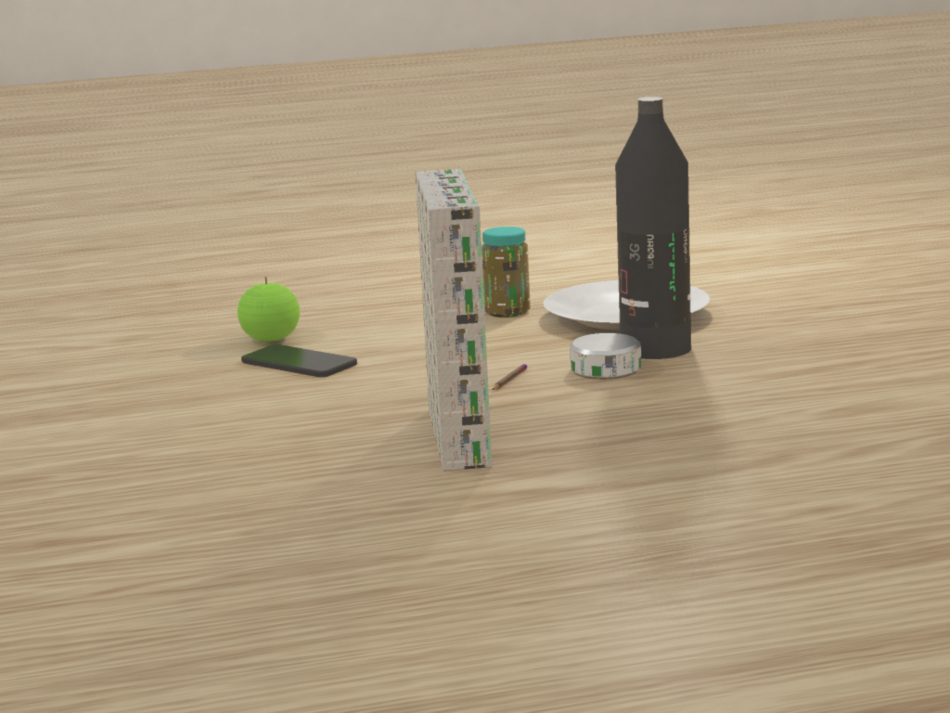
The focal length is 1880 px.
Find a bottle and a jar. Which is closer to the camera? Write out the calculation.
Bottle: at (653, 237), depth ≈ 224.0 cm
Jar: at (506, 272), depth ≈ 247.8 cm
Depths: 224.0 < 247.8
Closer to the camera: bottle
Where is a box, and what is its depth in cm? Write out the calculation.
Location: (454, 318)
Edges: (446, 170), (463, 469)
Apparent size = √((463 − 446)² + (469 − 170)²) = 299 px
Actual size ≈ 32.7 cm
Depth = focal length × actual size ÷ apparent size = 1880 × 32.7 ÷ 299 = 205.6 cm
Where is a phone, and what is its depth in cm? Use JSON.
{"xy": [299, 360], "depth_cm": 232.3}
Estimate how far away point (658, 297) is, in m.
2.26
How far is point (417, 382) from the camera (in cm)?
224.1
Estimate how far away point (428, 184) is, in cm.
198.2
